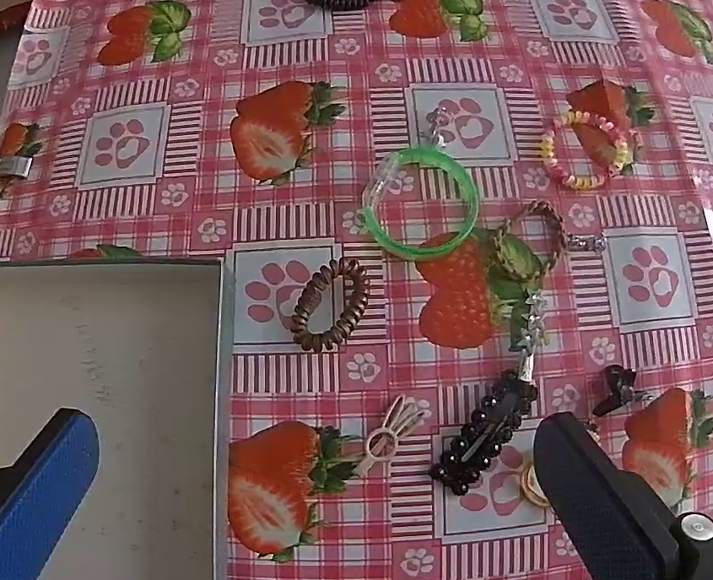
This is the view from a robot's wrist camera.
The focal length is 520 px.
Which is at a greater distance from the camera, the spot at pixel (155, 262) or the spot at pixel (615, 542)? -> spot at pixel (155, 262)
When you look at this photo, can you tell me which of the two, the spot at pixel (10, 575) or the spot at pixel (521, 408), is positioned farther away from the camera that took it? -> spot at pixel (521, 408)
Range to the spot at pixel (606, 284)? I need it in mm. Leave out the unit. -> 329
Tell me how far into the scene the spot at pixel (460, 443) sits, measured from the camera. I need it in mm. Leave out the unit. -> 298
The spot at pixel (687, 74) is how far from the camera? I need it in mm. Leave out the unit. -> 376
